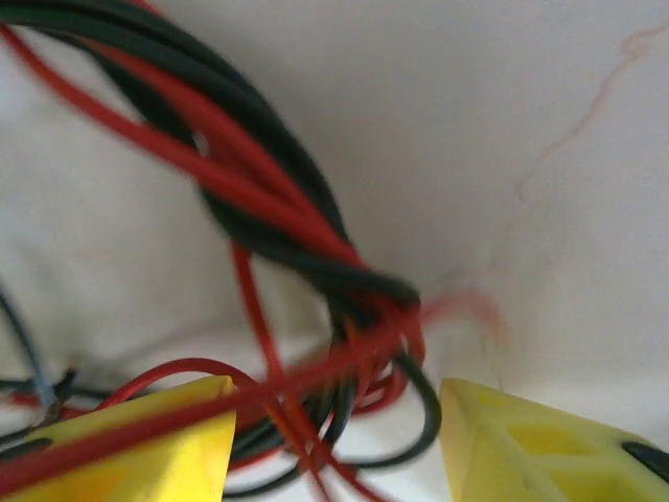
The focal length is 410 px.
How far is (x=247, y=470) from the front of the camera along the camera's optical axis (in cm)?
11.9

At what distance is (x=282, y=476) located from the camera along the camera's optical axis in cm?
11.3

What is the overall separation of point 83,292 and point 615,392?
5.15 inches

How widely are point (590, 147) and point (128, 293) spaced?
0.347 feet

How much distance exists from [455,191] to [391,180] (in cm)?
1.3

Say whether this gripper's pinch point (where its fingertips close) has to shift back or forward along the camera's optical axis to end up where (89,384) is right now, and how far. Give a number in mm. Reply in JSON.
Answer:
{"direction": "forward", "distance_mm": 23}

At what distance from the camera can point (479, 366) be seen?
0.315ft

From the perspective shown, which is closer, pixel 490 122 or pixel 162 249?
pixel 490 122

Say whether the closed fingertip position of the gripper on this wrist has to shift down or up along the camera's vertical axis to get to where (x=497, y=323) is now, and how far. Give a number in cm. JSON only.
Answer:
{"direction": "up", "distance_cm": 1.8}

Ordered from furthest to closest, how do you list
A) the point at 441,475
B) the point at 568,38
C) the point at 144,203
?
the point at 441,475
the point at 144,203
the point at 568,38

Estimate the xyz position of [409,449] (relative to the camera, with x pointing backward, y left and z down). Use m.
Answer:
(-0.102, -0.019, 0.049)

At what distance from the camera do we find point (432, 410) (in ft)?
0.296

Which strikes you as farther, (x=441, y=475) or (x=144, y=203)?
(x=441, y=475)

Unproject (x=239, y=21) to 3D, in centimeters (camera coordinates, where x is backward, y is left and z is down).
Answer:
(-7.4, 1.7, -4.1)

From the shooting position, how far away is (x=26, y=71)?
3.24 inches

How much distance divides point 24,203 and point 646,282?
0.451ft

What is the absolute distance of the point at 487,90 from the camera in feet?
0.238

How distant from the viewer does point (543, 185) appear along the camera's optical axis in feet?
0.255

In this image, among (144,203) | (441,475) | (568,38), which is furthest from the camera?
(441,475)

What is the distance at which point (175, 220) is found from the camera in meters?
0.092

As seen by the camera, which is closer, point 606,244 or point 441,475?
point 606,244

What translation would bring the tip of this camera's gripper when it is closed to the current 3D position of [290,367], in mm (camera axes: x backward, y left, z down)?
(-2, 11, -6)

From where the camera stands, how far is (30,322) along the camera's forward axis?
0.361 ft

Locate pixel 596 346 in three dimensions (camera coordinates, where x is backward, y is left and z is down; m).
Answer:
(-0.090, -0.058, 0.021)

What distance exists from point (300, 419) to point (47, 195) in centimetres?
7.7

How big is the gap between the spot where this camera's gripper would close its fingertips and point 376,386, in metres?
0.010

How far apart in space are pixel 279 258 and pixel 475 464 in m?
0.050
